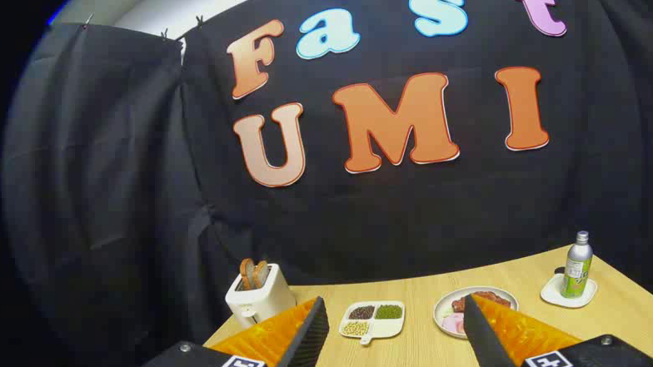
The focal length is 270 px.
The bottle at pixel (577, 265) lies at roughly 0.355 metres from the camera.
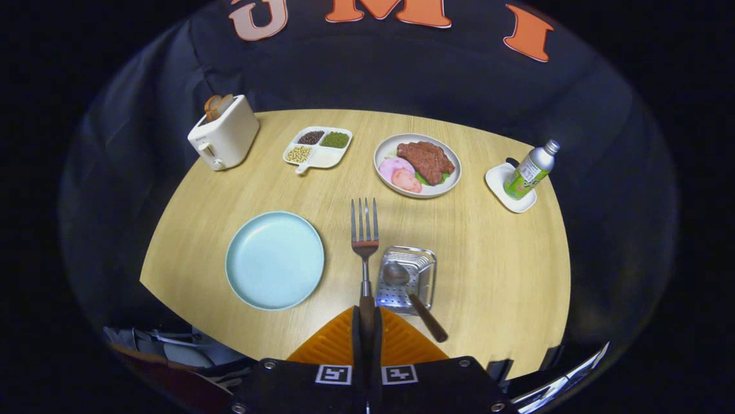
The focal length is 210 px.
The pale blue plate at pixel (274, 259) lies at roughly 0.353 metres from the camera.
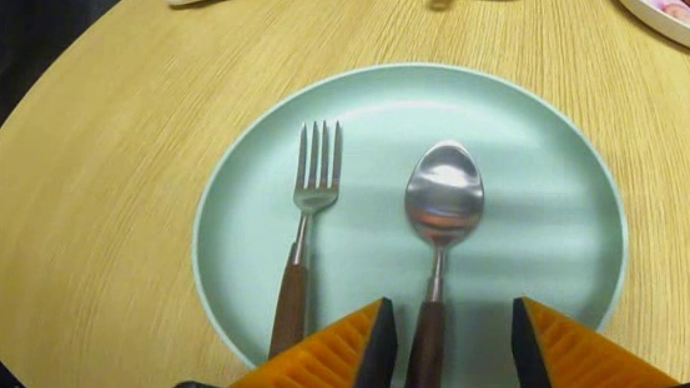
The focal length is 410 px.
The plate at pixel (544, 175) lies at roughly 0.191 metres from the camera.
